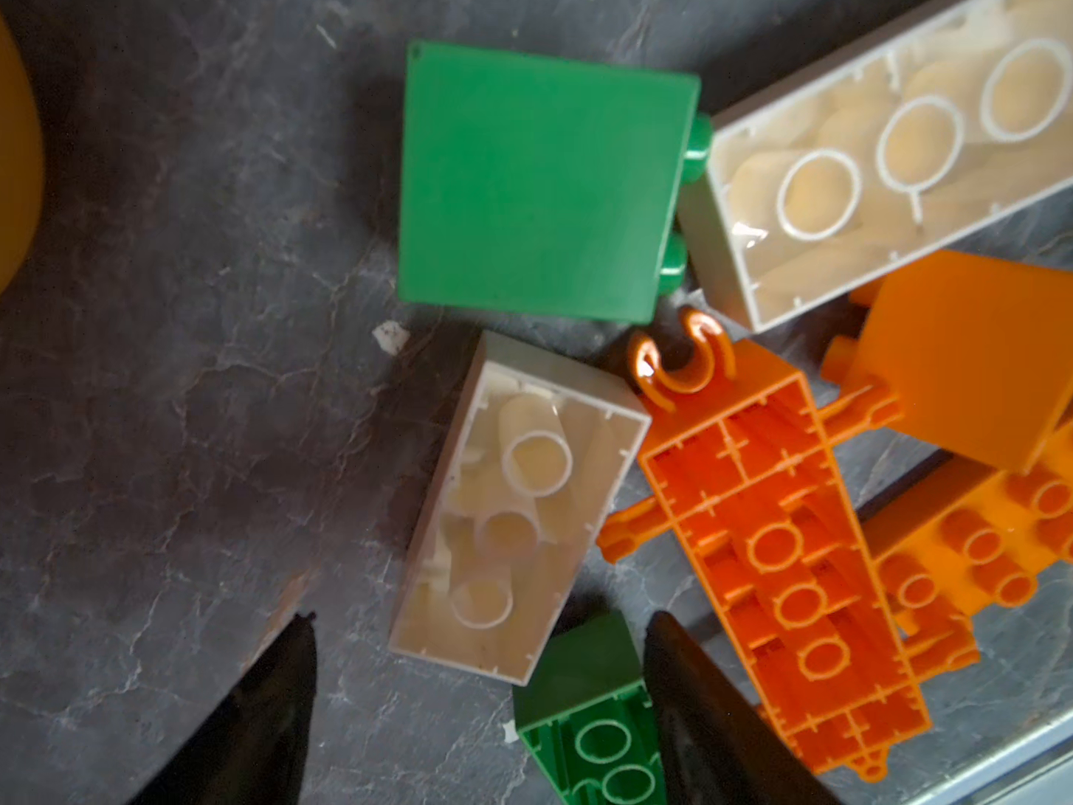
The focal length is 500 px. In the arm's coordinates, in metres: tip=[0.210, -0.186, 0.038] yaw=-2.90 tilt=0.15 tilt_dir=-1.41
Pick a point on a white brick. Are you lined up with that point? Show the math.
White brick: pixel (519, 501)
Where the gripper would land: (480, 606)
Gap right in the image ≈ 0.007 m
Gap up in the image ≈ 0.024 m
Image right, in the arm's axes = (cos(yaw), sin(yaw)) = (cos(-2.90), sin(-2.90)) = (-0.971, -0.239)
Image up, in the arm's axes = (-sin(yaw), cos(yaw)) = (0.239, -0.971)
Move = gap right · image right + gap up · image up = 0.007 · (-0.971, -0.239) + 0.024 · (0.239, -0.971) = (-0.001, -0.025) m
Goal = tip + move = (0.210, -0.186) + (-0.001, -0.025) = (0.209, -0.211) m
Length of the move = √((-0.001)² + (-0.025)²) = 0.025 m
Lined up (within 0.02 m)? 0.025 ≥ 0.02, so no
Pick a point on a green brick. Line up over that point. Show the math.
Green brick: pixel (591, 693)
Where the gripper would land: (480, 606)
Gap right in the image ≈ 0.025 m
Gap up in the image ≈ -0.024 m
Image right, in the arm's axes = (cos(yaw), sin(yaw)) = (cos(-2.90), sin(-2.90)) = (-0.971, -0.239)
Image up, in the arm's axes = (-sin(yaw), cos(yaw)) = (0.239, -0.971)
Move = gap right · image right + gap up · image up = 0.025 · (-0.971, -0.239) + (-0.024) · (0.239, -0.971) = (-0.030, 0.017) m
Goal = tip + move = (0.210, -0.186) + (-0.030, 0.017) = (0.180, -0.169) m
Length of the move = √((-0.030)² + 0.017²) = 0.034 m
Lined up before moving (within 0.02 m)? 0.034 ≥ 0.02, so no
